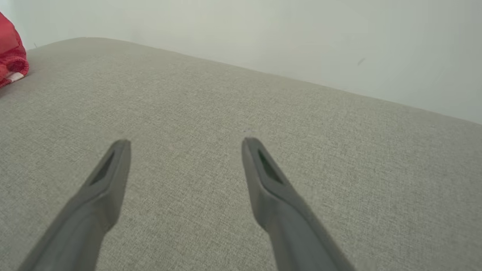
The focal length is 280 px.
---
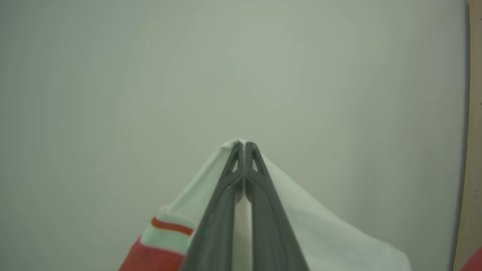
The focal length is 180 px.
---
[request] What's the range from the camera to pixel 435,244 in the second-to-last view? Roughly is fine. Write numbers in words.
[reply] nineteen centimetres
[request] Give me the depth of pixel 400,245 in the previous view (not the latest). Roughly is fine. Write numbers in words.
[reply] nineteen centimetres
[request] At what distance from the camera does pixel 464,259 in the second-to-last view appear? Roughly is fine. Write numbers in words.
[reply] nineteen centimetres
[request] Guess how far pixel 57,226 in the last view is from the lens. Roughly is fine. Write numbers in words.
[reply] thirty-one centimetres
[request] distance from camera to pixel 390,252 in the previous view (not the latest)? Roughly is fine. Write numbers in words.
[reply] eighteen centimetres
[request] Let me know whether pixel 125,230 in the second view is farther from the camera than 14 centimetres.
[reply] yep
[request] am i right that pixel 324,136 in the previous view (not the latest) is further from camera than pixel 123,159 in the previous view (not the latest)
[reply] yep
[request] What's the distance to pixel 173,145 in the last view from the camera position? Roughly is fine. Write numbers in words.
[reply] thirty-nine centimetres
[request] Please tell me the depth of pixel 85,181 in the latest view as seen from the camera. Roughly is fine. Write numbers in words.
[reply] thirty-three centimetres
